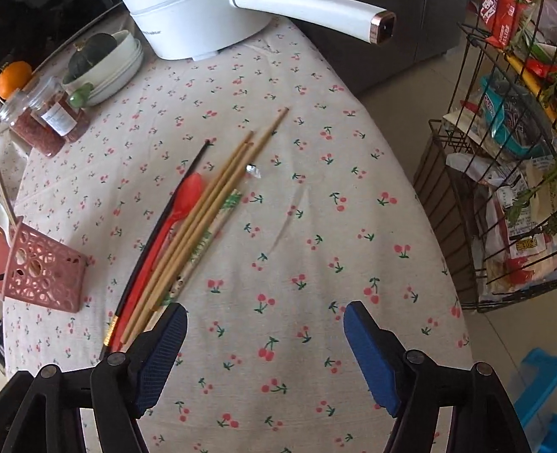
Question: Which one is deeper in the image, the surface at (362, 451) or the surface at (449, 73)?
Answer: the surface at (449, 73)

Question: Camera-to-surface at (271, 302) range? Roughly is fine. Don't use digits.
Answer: one hundred eighty-four millimetres

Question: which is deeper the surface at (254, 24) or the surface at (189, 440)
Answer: the surface at (254, 24)

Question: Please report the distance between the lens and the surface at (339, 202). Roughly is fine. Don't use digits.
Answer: two hundred seven millimetres

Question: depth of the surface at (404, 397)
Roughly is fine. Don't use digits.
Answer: fifty-seven millimetres

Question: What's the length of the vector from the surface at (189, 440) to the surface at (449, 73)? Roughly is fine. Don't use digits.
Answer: one thousand one hundred thirty-one millimetres

